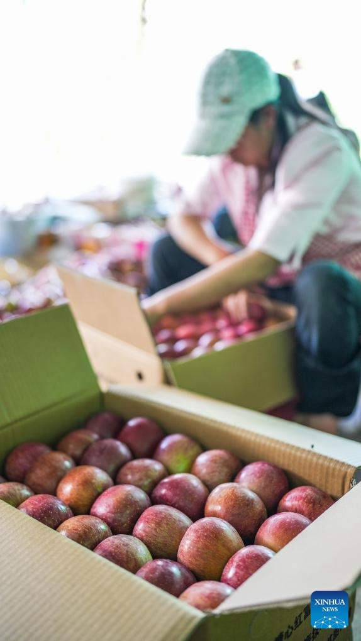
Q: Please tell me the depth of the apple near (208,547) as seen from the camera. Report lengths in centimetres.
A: 105 centimeters
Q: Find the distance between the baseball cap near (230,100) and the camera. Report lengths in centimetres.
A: 151 centimeters
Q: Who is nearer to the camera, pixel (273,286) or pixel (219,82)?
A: pixel (219,82)
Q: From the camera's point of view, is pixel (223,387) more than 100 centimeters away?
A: yes
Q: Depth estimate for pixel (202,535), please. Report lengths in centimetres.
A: 106 centimeters
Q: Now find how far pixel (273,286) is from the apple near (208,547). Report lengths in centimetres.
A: 81 centimeters
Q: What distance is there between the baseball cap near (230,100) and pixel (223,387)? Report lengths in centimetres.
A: 50 centimeters
